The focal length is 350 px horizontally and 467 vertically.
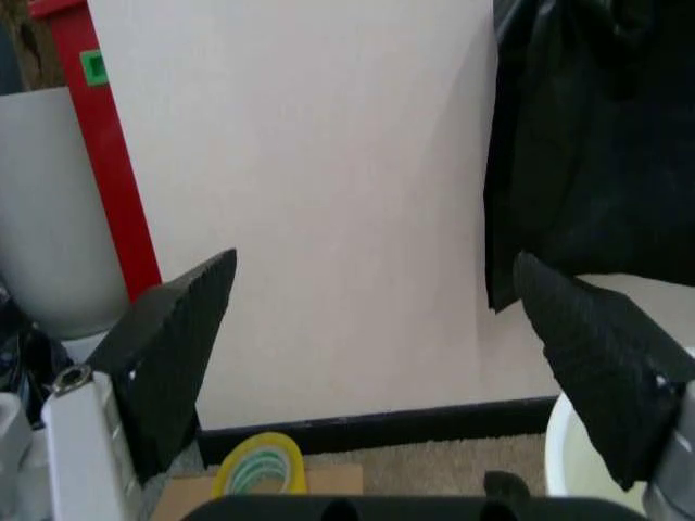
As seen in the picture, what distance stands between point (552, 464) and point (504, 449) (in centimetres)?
37.8

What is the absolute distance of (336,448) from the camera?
1.979ft

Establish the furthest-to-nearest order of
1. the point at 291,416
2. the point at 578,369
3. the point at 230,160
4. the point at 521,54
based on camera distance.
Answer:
the point at 291,416 → the point at 230,160 → the point at 521,54 → the point at 578,369

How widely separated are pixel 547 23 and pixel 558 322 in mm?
357

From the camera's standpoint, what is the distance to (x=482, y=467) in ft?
1.810

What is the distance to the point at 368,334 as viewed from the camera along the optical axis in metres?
0.545

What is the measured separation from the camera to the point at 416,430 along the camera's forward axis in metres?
0.590

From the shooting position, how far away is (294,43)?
0.426 meters

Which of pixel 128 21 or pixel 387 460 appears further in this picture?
pixel 387 460

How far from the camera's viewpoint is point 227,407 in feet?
1.955

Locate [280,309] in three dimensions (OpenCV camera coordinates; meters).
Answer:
(-0.103, 0.053, 0.536)

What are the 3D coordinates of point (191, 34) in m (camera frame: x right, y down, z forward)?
(-0.192, -0.210, 0.426)

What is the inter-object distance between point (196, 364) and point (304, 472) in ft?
1.518

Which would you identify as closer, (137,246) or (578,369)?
(578,369)

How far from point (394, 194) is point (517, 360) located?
28.4cm

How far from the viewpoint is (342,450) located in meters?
0.604

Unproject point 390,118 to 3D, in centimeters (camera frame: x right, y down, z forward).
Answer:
(5.4, -13.8, 44.8)

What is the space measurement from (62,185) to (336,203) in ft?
1.889

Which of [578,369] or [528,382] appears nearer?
[578,369]

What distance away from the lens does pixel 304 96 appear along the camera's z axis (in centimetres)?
44.4

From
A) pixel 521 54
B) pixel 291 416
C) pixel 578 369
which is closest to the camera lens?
pixel 578 369

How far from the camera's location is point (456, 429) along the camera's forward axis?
0.587m

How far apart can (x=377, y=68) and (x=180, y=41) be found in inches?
9.60
